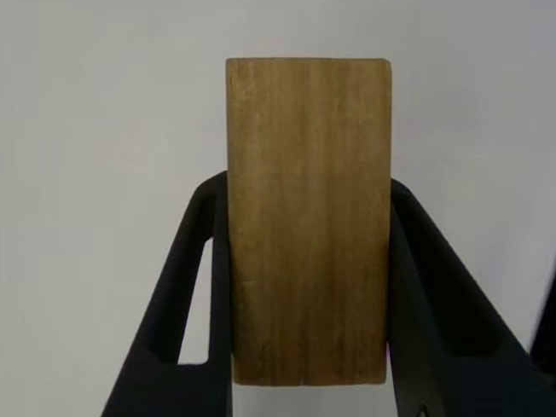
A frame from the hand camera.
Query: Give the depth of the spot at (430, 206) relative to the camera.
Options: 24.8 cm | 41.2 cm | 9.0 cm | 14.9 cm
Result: 24.8 cm
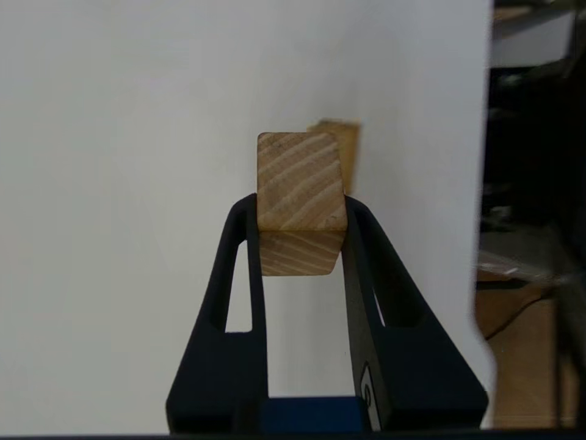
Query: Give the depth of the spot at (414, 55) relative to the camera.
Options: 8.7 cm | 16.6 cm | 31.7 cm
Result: 31.7 cm
